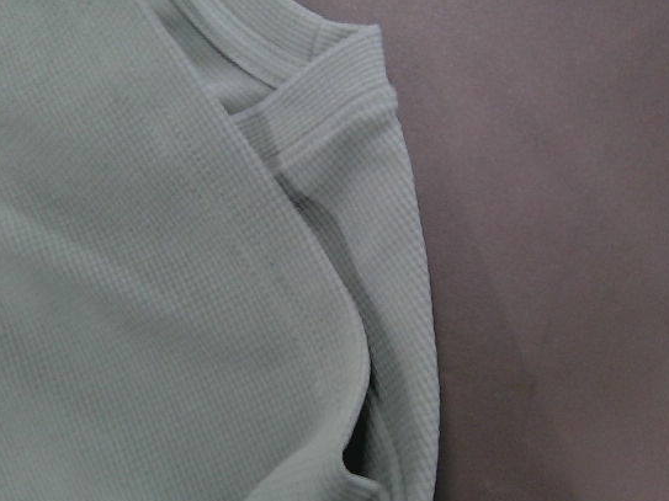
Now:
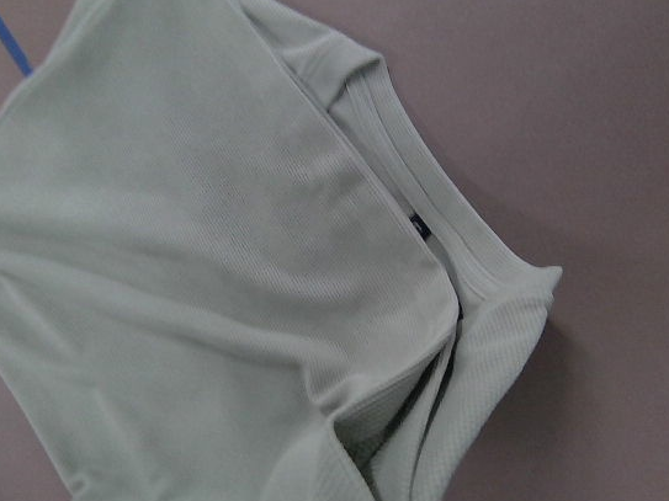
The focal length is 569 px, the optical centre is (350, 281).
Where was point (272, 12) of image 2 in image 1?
out of view
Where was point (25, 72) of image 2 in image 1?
out of view
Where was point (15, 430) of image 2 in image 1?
out of view
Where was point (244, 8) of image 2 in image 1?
out of view
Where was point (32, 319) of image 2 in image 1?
out of view
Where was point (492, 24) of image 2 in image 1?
out of view
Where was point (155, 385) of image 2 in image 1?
out of view
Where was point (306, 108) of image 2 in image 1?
out of view
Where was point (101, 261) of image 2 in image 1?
out of view
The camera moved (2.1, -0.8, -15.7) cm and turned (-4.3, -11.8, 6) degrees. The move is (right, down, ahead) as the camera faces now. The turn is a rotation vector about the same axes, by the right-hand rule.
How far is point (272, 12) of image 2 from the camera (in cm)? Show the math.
Same point in image 1: out of view, so can't triangulate
Depth by eye ≈ 33.7 cm
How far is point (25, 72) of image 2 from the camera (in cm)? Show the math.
Same point in image 1: out of view, so can't triangulate
Depth by eye ≈ 40.3 cm
